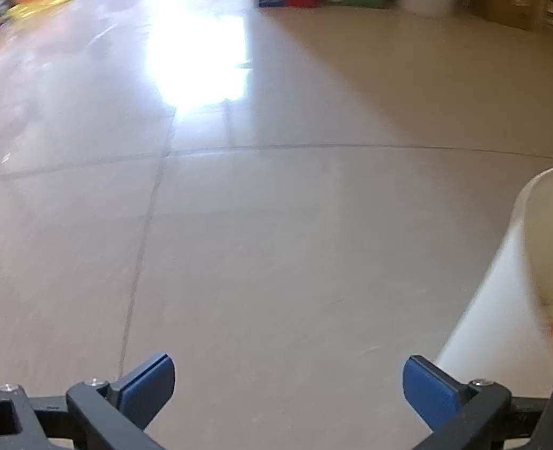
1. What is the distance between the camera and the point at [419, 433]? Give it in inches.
The depth is 14.9 in.
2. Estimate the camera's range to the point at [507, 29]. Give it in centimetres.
Roughly 112.6 cm.
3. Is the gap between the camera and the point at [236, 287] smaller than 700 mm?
yes
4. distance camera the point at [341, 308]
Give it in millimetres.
Close to 479 mm.
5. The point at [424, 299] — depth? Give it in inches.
Roughly 18.9 in.
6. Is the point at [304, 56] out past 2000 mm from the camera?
no
